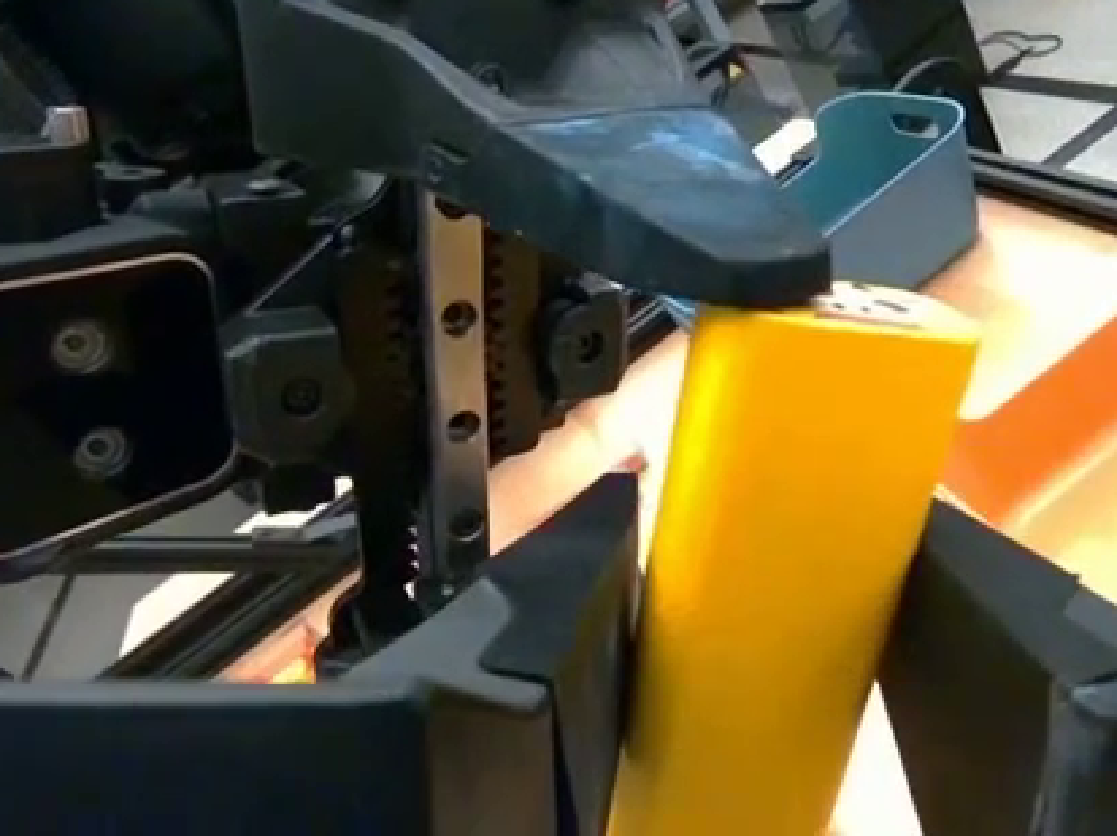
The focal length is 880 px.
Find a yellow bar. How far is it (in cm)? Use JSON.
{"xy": [820, 390], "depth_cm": 7.3}
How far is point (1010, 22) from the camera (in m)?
2.744
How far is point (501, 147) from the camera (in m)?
0.089
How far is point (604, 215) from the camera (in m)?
0.079
